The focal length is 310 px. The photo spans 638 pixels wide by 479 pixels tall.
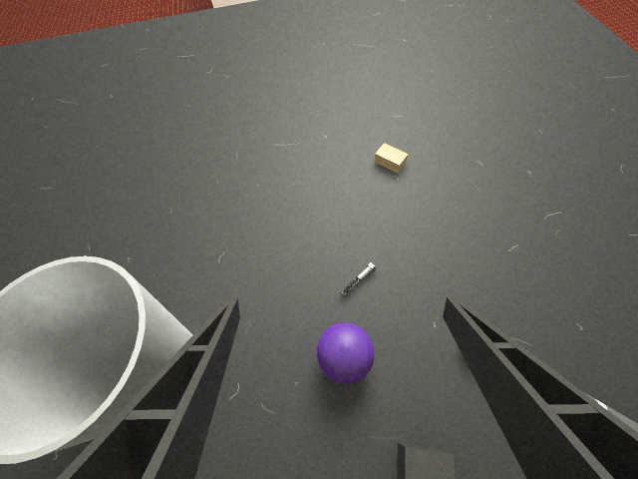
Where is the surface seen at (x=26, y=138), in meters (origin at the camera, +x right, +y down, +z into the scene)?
(-0.347, -0.120, 0.373)

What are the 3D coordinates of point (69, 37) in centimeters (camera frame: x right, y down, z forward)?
(-37.6, -30.4, 47.3)

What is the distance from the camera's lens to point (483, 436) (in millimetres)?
208

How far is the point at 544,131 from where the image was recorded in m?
0.33

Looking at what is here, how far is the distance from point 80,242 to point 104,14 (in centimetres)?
216.7

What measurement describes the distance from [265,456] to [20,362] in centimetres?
15.4

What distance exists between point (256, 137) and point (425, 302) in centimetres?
24.7

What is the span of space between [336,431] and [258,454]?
5.4 cm

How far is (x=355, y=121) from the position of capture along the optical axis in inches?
13.91

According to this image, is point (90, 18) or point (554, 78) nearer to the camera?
point (554, 78)

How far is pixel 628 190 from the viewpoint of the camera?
0.29m

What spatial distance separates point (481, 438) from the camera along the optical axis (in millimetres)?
207

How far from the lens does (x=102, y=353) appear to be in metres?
0.22

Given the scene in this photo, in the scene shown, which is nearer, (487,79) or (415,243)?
(415,243)

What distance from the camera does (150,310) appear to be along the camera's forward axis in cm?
15.7

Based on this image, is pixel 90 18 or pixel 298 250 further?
pixel 90 18

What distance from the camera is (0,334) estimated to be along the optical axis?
16.2 centimetres
